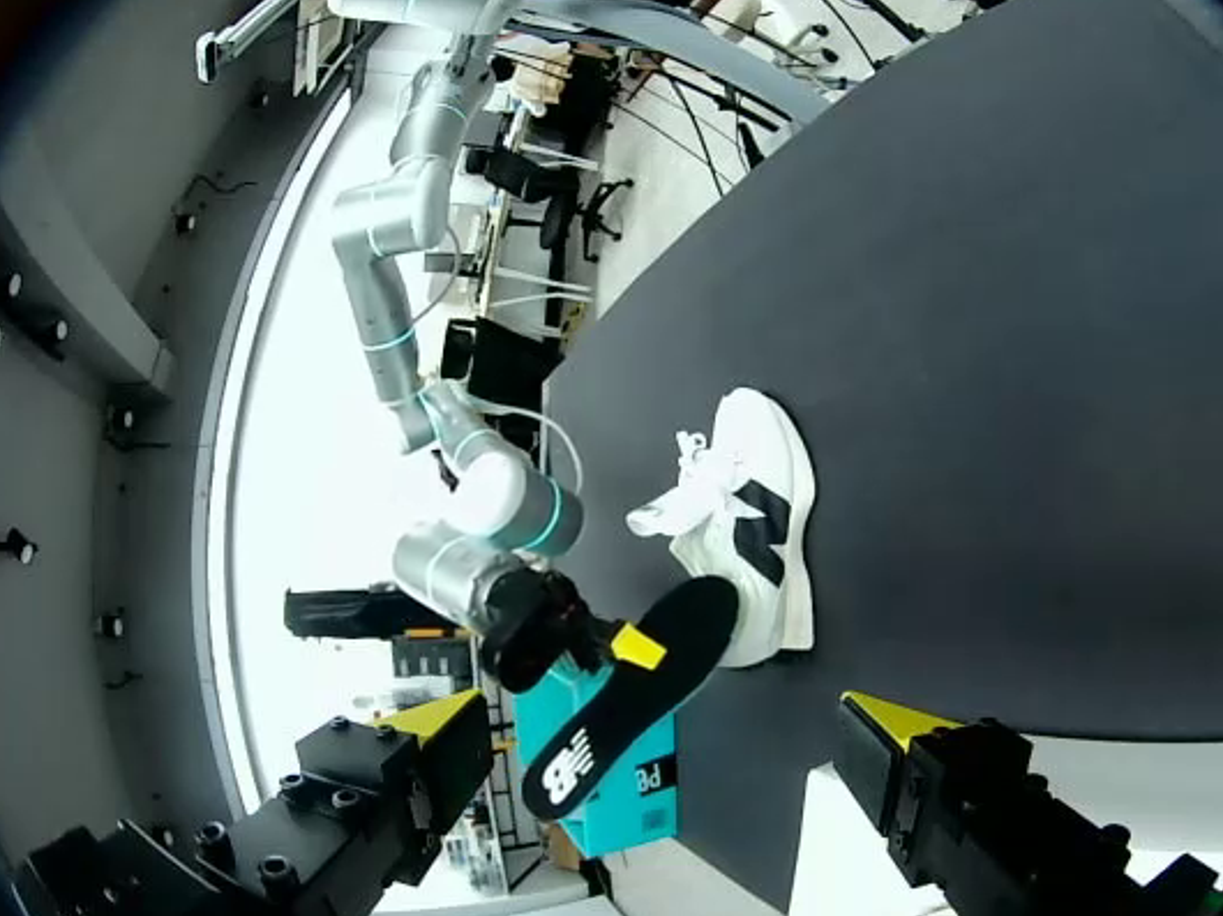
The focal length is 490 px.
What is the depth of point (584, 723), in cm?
35.5
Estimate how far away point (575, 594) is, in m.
0.44
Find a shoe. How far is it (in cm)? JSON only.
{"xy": [751, 515], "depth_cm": 45.9}
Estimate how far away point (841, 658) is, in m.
0.43
